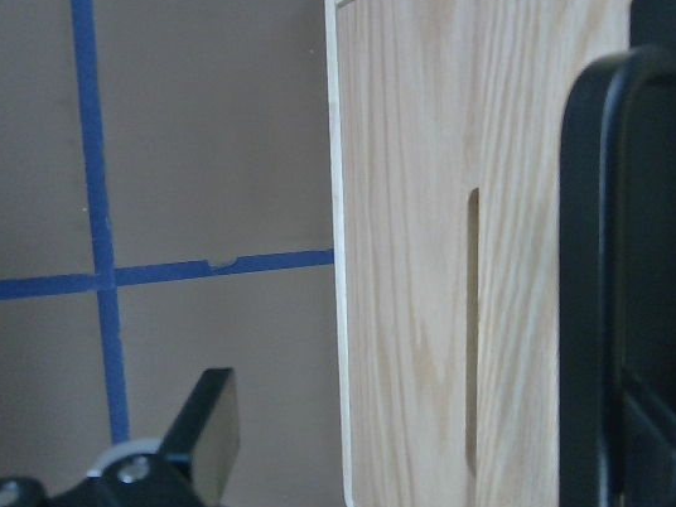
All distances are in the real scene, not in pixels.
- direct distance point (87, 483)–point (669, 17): 6.3 inches
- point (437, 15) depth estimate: 9.0 inches
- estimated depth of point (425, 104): 9.5 inches
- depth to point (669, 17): 5.4 inches
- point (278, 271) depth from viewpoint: 14.0 inches
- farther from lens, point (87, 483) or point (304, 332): point (304, 332)
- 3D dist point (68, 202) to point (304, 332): 6.0 inches
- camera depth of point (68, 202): 12.1 inches
